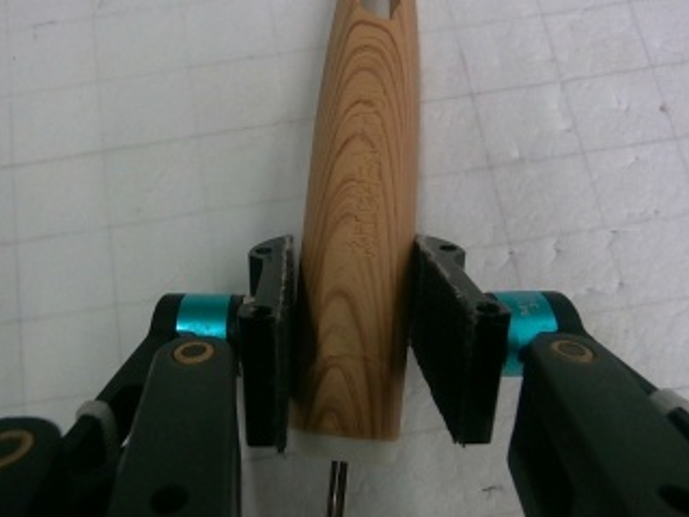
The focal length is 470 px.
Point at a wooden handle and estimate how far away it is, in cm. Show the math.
Pixel: (358, 220)
Endpoints: (306, 213), (413, 221)
Size in pixels = sqrt((413 - 306)^2 + (221 - 213)^2) = 107 px
Real size ≈ 2.0 cm
Depth = focal length * real size / size in pixels = 470 * 2.0 / 107 = 8.8 cm
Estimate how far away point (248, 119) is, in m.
0.120
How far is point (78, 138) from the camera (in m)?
0.120
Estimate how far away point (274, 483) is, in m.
0.102
